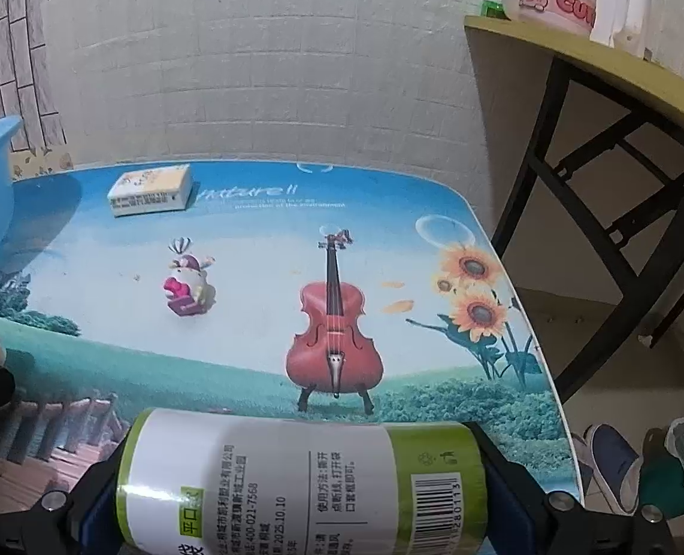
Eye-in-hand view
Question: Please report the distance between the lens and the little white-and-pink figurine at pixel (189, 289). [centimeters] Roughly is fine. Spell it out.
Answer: eighteen centimetres

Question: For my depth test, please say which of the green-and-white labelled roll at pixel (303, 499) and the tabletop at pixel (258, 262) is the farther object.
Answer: the tabletop

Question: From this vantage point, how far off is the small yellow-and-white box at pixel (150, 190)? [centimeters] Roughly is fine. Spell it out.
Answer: twenty-five centimetres

